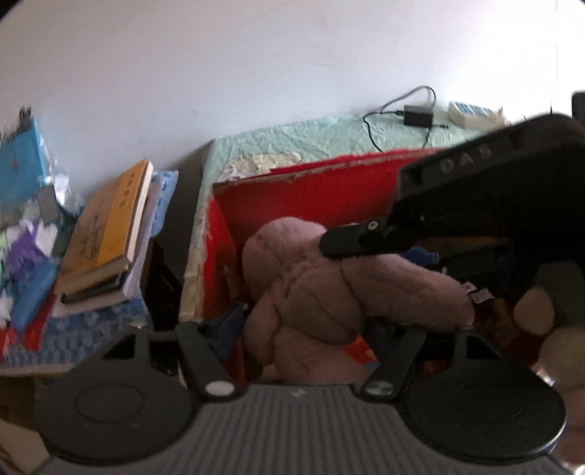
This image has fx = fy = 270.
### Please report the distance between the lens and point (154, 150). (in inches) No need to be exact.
roughly 21 in

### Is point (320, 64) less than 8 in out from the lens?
no

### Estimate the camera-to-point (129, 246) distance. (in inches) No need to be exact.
roughly 12 in

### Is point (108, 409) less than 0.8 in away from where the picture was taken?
no

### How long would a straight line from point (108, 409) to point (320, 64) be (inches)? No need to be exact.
roughly 24 in

